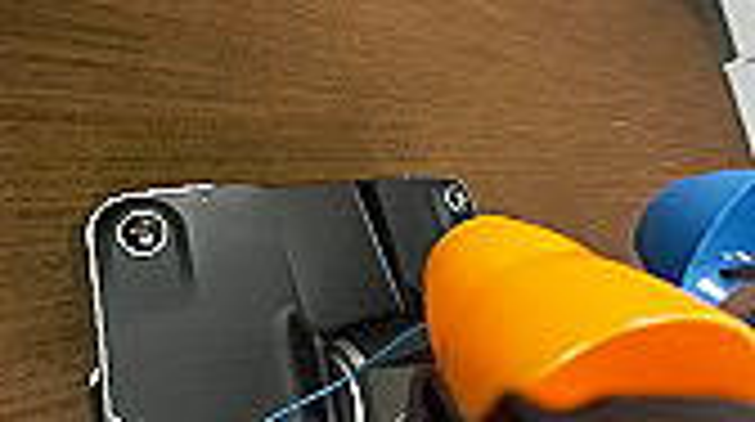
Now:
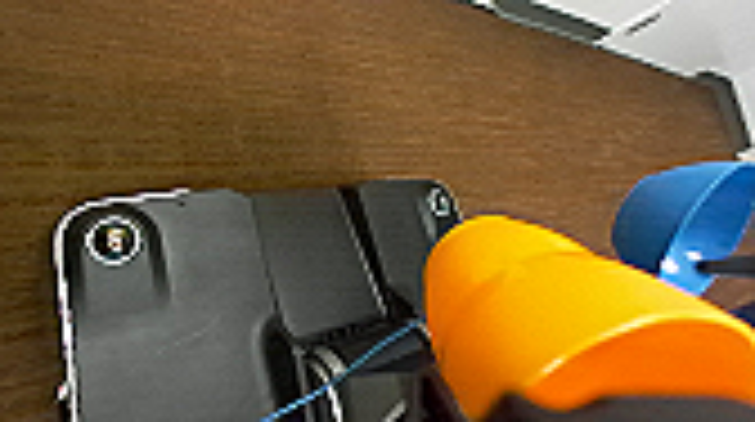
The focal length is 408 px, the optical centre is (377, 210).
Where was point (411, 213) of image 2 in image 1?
[428, 209]
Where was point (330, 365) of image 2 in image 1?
[351, 357]
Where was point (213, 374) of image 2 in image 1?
[237, 364]
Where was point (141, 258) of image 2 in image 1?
[168, 249]
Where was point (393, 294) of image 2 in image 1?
[411, 290]
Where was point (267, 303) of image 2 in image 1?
[289, 296]
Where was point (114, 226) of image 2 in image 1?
[143, 218]
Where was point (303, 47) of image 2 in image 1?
[323, 43]
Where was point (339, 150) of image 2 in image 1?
[357, 146]
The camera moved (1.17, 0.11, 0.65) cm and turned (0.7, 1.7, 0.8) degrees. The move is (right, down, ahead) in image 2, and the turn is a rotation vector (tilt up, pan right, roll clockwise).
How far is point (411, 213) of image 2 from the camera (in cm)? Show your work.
In image 1: (428, 209)
Lens distortion: small
With the camera's turn undone = (428, 209) rotated by (-0.7, -1.7, -0.8) degrees = (416, 213)
Parallax in x = 416 - 411 = 5 px, too small to triangulate
Depth by eye ≈ 75.2 cm
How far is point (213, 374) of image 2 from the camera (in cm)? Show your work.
In image 1: (237, 364)
Lens distortion: small
With the camera's turn undone = (237, 364) rotated by (-0.7, -1.7, -0.8) degrees = (225, 373)
Parallax in x = 225 - 213 = 12 px
Pixels from centre = 225 - 377 = -152 px
Depth = (focal length · move right - pixels from centre · move ahead) / parallax = (408 · 1.17 - (-152) · 0.65) / 12 = (477.36 - (-98.8)) / 12 = 576.16 / 12 = 48.0 cm
